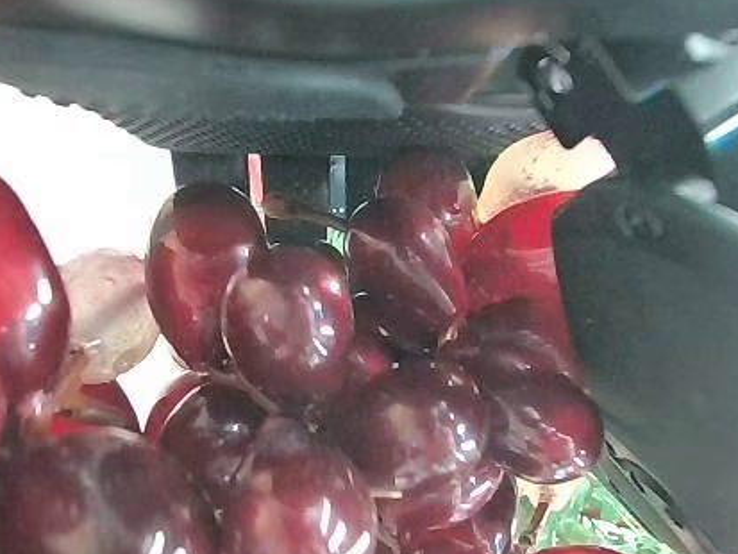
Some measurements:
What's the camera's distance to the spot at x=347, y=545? 55 mm
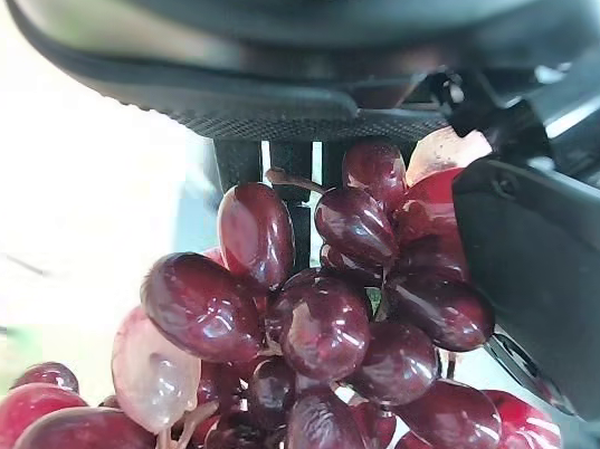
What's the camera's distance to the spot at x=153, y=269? 69 mm
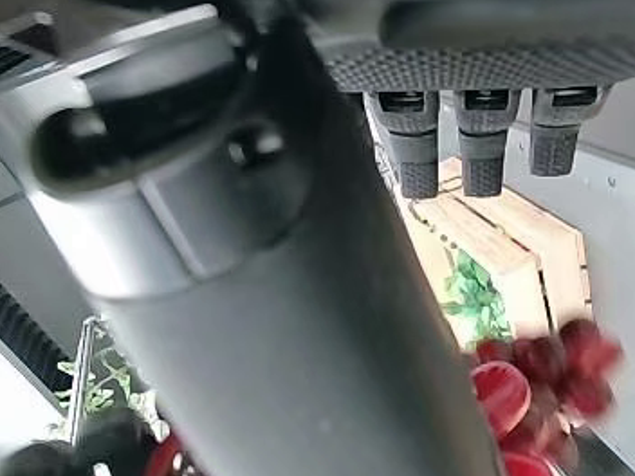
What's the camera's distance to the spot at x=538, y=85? 81 mm
